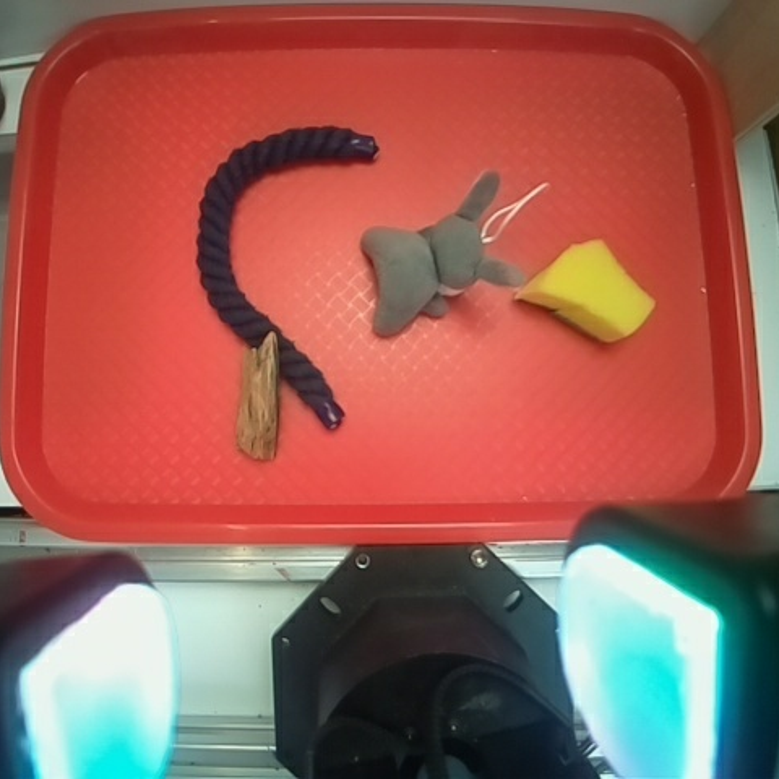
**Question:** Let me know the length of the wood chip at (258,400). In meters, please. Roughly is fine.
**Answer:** approx. 0.06 meters

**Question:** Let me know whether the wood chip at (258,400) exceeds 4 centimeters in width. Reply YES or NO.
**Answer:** NO

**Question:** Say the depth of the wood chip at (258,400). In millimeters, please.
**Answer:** approx. 271 millimeters

